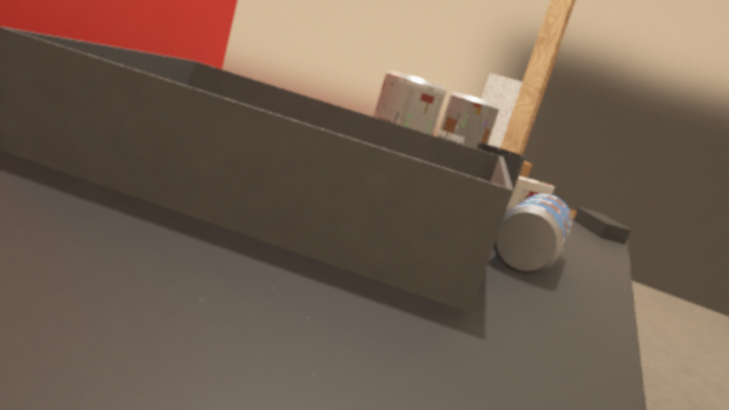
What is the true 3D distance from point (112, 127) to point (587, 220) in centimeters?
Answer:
roughly 62.3 centimeters
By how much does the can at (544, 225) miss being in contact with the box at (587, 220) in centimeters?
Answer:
roughly 21.1 centimeters
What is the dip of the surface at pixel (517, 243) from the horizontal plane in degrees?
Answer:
roughly 90 deg
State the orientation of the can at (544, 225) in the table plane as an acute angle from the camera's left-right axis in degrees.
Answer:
roughly 66 deg
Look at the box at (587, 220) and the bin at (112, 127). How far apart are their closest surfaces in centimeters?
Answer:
roughly 25.7 centimeters
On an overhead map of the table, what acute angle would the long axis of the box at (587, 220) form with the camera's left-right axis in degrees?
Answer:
roughly 86 deg
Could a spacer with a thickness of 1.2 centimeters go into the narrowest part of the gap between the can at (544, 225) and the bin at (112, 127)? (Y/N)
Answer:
N
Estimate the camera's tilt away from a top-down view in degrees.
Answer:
roughly 78 deg
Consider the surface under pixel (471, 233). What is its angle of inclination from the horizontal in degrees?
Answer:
roughly 90 deg
